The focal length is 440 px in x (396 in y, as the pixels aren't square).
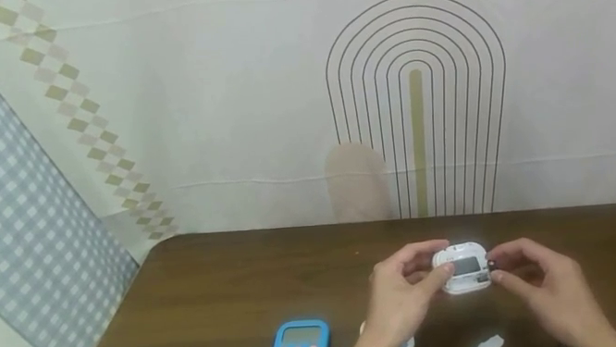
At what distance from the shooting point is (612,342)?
370 millimetres

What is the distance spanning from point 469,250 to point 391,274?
10.3 centimetres

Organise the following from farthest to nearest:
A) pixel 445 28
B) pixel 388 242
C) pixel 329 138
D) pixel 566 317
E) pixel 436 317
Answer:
1. pixel 388 242
2. pixel 329 138
3. pixel 436 317
4. pixel 445 28
5. pixel 566 317

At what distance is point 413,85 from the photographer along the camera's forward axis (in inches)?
23.24

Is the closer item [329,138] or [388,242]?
[329,138]

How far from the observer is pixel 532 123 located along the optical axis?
59.2 cm

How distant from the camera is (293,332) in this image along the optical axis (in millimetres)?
606

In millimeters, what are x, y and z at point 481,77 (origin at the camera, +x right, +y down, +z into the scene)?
(233, -144, 561)

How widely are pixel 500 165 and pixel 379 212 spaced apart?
0.226 meters

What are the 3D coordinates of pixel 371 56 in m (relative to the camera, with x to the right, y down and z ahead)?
(0.081, -0.168, 0.565)

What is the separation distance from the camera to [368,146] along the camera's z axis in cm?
65.8

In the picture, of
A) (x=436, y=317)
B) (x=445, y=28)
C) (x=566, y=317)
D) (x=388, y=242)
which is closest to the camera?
(x=566, y=317)

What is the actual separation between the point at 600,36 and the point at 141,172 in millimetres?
665

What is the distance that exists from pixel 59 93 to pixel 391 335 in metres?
0.504

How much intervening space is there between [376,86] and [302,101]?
0.104 meters

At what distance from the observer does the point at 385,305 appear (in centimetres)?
45.8

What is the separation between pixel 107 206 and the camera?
0.731m

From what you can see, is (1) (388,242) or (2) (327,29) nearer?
(2) (327,29)

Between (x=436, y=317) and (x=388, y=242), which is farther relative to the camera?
(x=388, y=242)

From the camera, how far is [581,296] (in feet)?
1.286

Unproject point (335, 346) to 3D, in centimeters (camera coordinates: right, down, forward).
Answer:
(3.6, 24.8, 59.1)

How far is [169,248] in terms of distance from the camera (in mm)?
812

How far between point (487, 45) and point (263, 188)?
423 mm
